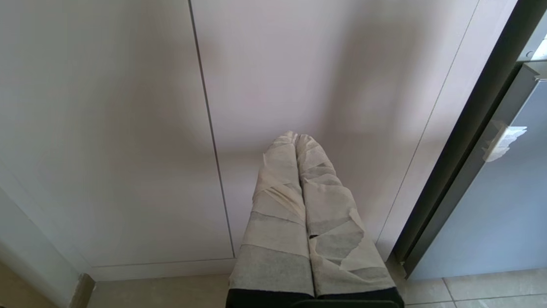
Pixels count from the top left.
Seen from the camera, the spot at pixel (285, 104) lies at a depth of 63.0 cm.
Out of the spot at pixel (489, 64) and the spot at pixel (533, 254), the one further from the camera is the spot at pixel (533, 254).
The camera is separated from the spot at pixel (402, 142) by 73.3 cm.
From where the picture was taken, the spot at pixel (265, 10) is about 50.5 cm away.
